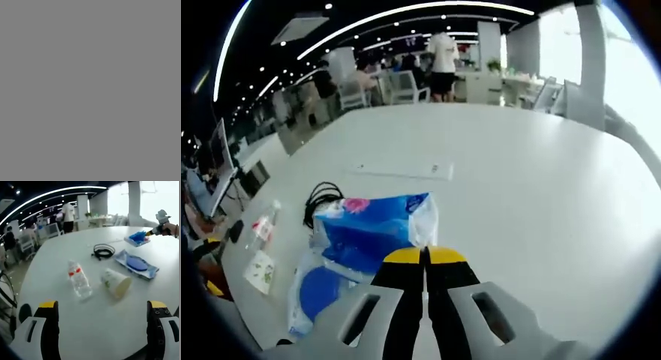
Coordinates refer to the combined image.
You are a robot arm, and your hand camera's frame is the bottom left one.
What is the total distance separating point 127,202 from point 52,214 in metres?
2.969

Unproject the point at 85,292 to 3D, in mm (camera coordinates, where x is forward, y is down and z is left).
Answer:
(235, 68, 12)

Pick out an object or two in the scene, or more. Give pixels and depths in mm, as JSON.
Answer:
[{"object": "paper cup", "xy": [116, 282], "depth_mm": 191}]

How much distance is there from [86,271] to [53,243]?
0.579 metres

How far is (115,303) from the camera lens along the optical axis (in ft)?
0.668

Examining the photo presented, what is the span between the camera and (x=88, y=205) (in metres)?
4.609

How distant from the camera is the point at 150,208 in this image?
130.6 centimetres

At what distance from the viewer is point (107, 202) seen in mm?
3160

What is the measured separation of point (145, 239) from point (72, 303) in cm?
46.3

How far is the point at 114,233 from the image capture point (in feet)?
2.355

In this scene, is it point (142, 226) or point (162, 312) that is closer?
point (162, 312)

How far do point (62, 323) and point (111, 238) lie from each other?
661 mm

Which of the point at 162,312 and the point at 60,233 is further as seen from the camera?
the point at 60,233

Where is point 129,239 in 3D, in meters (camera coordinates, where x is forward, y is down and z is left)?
(0.350, -0.164, -0.204)

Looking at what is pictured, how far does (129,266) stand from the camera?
0.990 feet

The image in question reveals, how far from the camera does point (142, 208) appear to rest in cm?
156.7

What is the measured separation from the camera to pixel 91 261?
378 millimetres

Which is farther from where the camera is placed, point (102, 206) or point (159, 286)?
point (102, 206)
